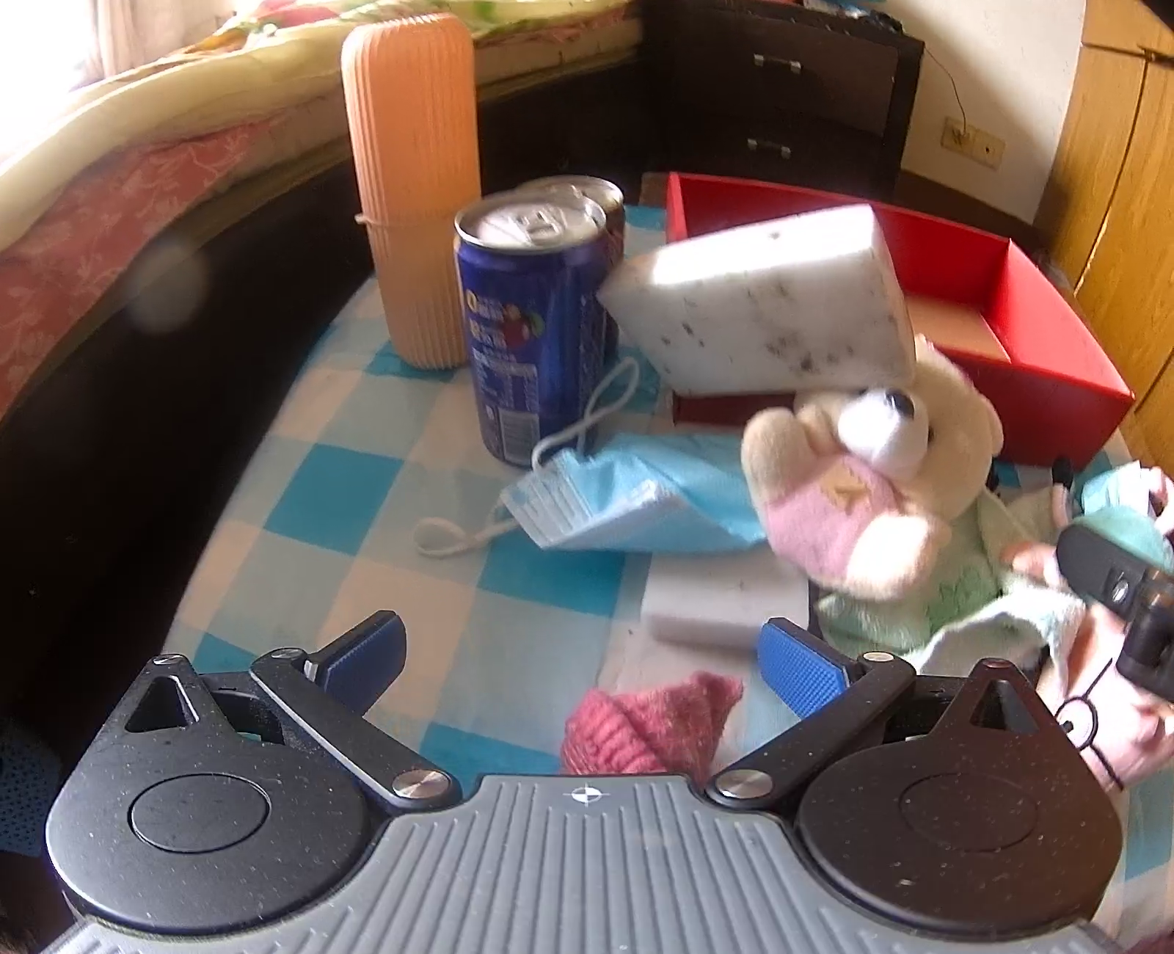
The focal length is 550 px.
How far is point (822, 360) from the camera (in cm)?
15.7
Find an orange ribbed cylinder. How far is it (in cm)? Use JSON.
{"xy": [409, 84], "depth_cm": 16.4}
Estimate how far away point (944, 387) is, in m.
0.154
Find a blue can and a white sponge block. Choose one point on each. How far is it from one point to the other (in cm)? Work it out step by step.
Blue can: pixel (532, 256), depth: about 15.9 cm
White sponge block: pixel (797, 303), depth: about 14.2 cm
Offset in the image plane: about 7.9 cm
Depth offset = 15.9 - 14.2 = 1.7 cm
Straight-line distance = sqrt(offset in the image plane^2 + depth offset^2) = sqrt(7.9^2 + 1.7^2) = 8.1 cm
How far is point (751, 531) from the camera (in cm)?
18.0
